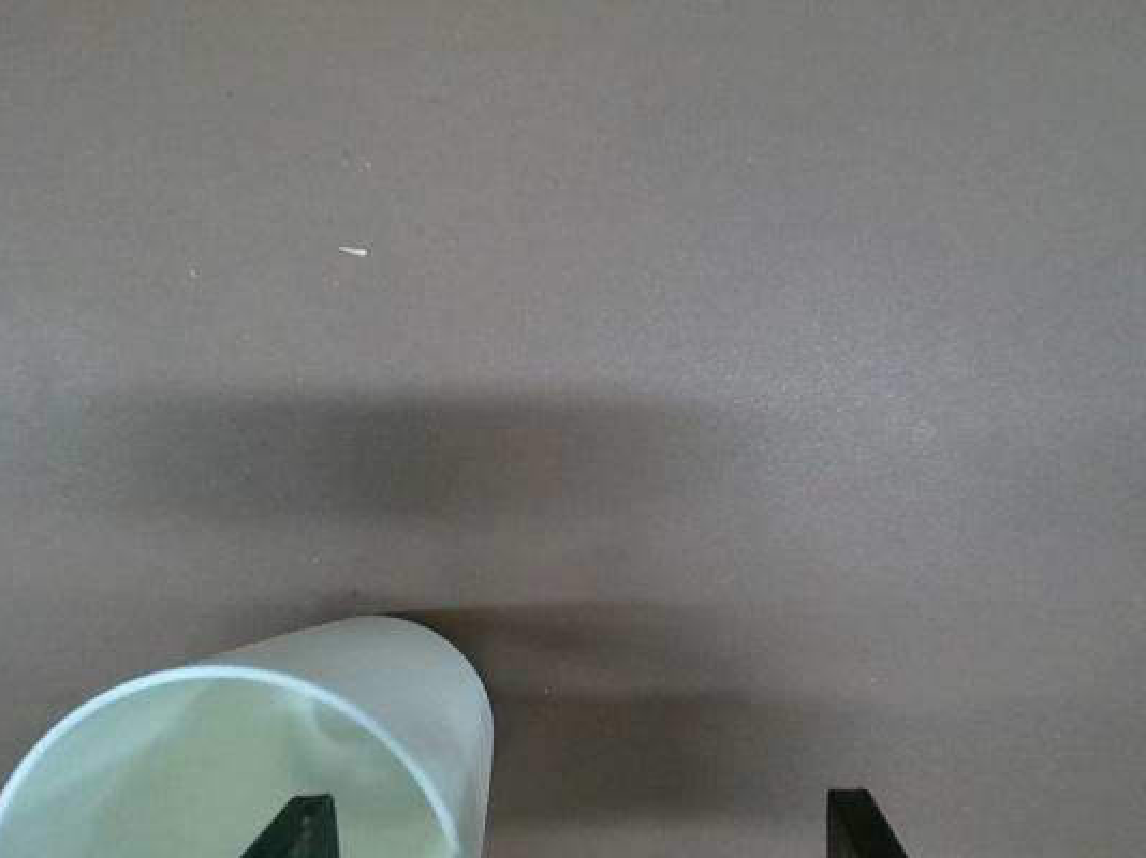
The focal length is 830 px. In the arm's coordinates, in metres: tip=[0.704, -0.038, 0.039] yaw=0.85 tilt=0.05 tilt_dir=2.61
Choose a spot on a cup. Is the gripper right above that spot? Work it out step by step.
Cup: pixel (202, 799)
Spot straight below the gripper: (592, 729)
Offset right in the picture ≈ -0.082 m
Offset up in the picture ≈ -0.003 m
Picture right, in the arm's axes = (cos(yaw), sin(yaw)) = (cos(0.85), sin(0.85)) = (0.660, 0.751)
Picture up, in the arm's axes = (-sin(yaw), cos(yaw)) = (-0.751, 0.660)
Move = offset right × picture right + offset up × picture up = -0.082 × (0.660, 0.751) + (-0.003) × (-0.751, 0.660) = (-0.052, -0.064) m
Target = tip + move = (0.704, -0.038) + (-0.052, -0.064) = (0.652, -0.102) m
Distance to move = √((-0.052)² + (-0.064)²) = 0.082 m
Lined up (within 0.02 m)? 0.082 ≥ 0.02, so no
